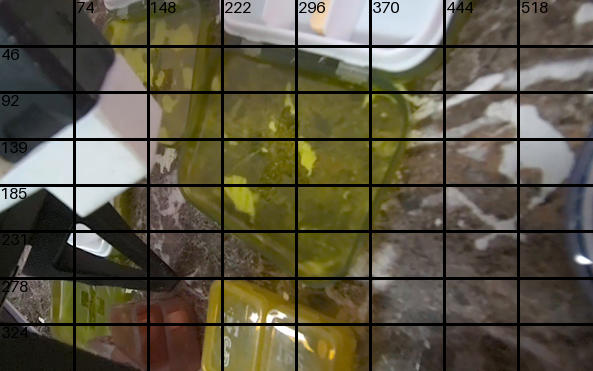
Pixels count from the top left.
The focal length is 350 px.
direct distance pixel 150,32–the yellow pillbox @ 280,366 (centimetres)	18.7
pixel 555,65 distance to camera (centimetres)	10.8
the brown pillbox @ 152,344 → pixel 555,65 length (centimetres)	18.1
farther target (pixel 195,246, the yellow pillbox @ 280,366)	pixel 195,246
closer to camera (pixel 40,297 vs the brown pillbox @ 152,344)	brown pillbox @ 152,344
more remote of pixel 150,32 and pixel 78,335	pixel 78,335
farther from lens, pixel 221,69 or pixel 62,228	pixel 221,69
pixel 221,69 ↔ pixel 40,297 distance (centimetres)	28.0
